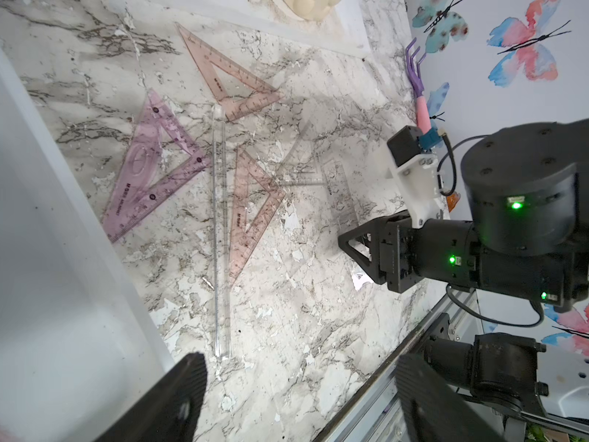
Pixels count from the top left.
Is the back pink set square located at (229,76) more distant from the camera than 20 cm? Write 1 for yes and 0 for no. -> 1
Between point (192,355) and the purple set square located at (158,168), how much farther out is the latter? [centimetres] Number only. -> 11.6
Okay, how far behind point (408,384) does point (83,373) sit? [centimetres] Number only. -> 7.4
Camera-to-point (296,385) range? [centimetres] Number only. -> 25.5
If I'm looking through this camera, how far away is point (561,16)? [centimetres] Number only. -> 44.9
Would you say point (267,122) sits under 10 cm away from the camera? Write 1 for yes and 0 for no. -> 0
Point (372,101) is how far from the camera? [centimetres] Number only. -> 42.9
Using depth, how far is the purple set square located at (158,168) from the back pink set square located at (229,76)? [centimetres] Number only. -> 12.0
